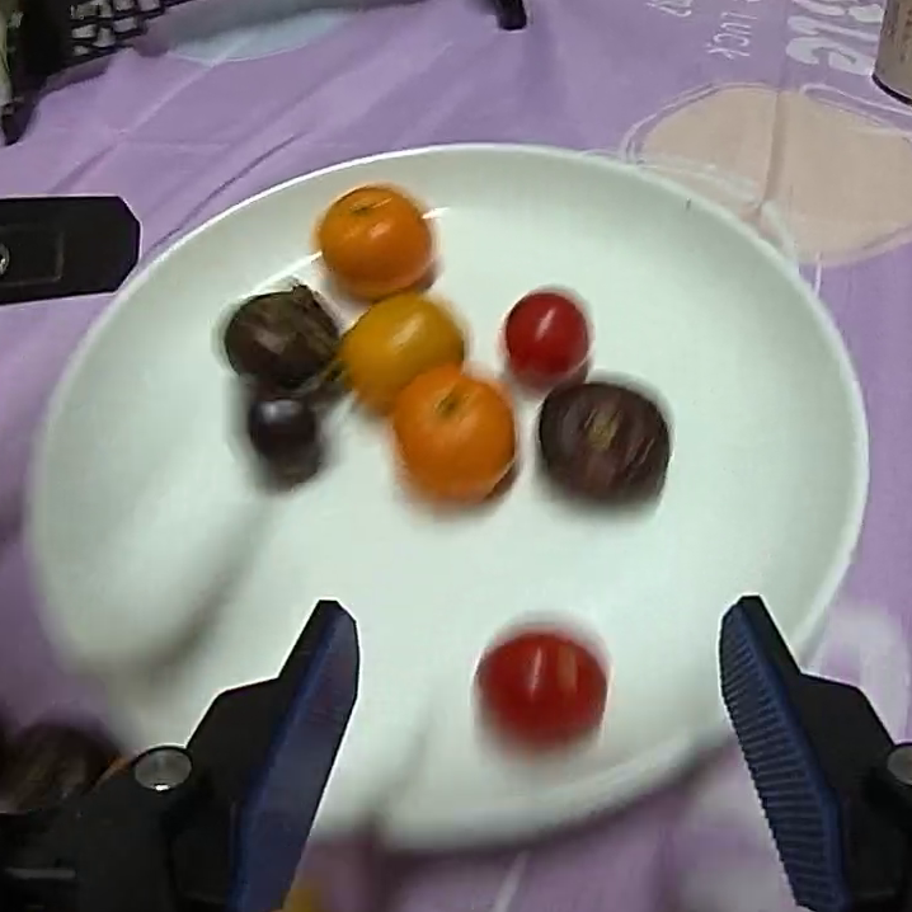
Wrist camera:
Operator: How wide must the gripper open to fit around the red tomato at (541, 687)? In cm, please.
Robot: Something like 2.9 cm.
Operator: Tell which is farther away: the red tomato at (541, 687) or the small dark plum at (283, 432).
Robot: Looks like the small dark plum.
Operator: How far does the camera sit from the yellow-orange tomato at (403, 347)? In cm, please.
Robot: That's 23.5 cm.
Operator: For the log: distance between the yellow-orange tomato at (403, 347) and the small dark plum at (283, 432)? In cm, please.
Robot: approx 4.5 cm
